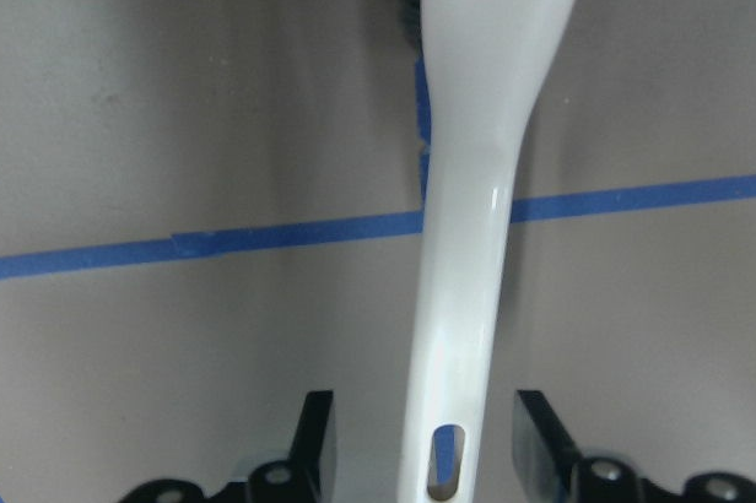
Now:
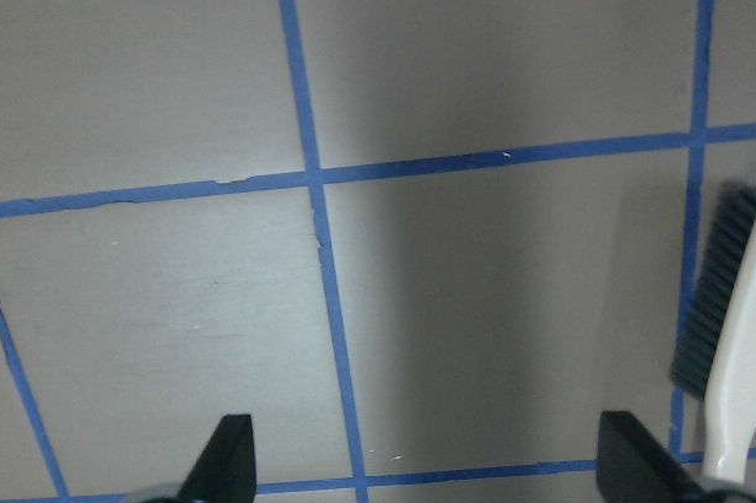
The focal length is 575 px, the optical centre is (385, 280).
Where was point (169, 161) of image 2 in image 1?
out of view
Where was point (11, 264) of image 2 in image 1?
out of view
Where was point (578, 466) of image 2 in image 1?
[258, 244]
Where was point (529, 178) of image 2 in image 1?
out of view
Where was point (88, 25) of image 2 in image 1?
out of view
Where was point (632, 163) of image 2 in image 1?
out of view
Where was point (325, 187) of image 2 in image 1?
out of view
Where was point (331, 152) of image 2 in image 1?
out of view
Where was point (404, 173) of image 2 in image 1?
out of view
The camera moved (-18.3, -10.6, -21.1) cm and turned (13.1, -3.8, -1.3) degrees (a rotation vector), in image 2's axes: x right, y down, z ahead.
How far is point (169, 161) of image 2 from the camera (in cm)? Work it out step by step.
In image 1: out of view, so can't triangulate
Depth by eye ~ 36.5 cm
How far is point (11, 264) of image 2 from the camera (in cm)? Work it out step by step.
In image 1: out of view, so can't triangulate
Depth by eye ~ 39.0 cm
